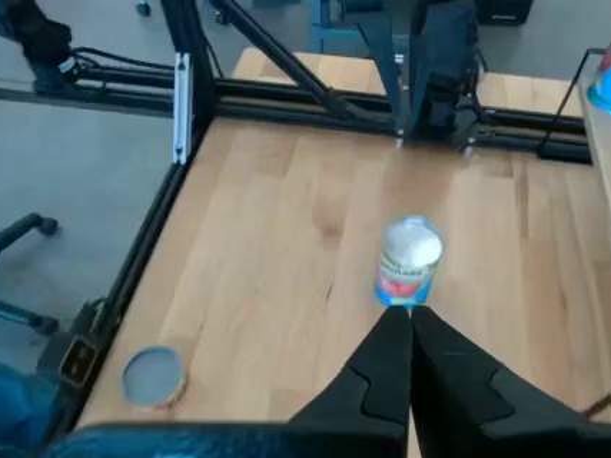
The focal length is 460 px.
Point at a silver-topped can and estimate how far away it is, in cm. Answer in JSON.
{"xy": [409, 245], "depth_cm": 46.8}
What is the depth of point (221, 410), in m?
0.485
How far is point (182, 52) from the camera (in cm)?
64.9
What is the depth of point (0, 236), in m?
1.437
